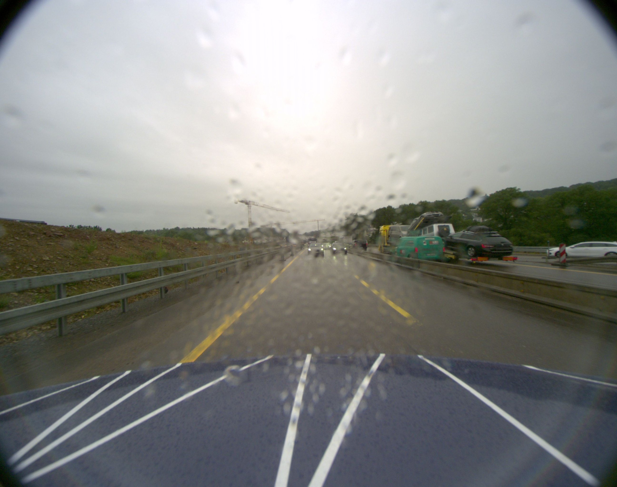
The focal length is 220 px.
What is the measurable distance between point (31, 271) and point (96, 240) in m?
5.20

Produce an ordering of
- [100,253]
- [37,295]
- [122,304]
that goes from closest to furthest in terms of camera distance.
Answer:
[37,295], [122,304], [100,253]

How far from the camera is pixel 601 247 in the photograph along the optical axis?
58.6 feet

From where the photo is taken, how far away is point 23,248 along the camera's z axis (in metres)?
9.14

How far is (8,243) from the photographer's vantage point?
8.95 meters

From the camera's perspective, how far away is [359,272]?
38.6 ft

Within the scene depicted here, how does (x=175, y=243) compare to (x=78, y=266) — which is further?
(x=175, y=243)

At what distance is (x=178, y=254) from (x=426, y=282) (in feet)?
60.3

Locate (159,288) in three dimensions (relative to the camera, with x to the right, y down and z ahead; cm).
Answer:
(-422, 120, 611)

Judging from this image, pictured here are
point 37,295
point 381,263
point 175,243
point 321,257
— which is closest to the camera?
point 37,295

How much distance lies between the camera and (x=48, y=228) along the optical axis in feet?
37.5

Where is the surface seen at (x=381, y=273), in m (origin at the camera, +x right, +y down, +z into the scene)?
(3.62, 1.42, 10.98)

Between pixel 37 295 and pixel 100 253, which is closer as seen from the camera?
pixel 37 295

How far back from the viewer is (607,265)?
12.5 meters

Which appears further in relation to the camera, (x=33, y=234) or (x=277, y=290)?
(x=33, y=234)

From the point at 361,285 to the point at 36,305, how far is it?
11.1 metres

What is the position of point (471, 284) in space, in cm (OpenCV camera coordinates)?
(538, 128, 720)

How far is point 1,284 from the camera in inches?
280

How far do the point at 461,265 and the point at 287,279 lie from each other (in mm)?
11363

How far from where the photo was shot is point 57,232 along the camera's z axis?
37.4ft

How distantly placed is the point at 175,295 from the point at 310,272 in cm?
637

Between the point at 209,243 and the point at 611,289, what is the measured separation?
1244 inches

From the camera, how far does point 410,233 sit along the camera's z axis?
68.0 ft
